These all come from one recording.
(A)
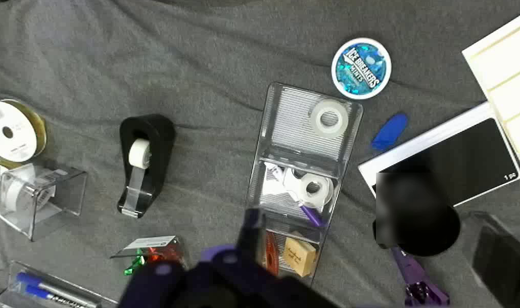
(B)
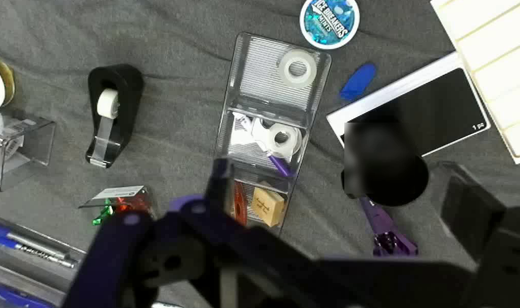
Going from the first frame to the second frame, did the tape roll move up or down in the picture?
up
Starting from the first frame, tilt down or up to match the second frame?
down
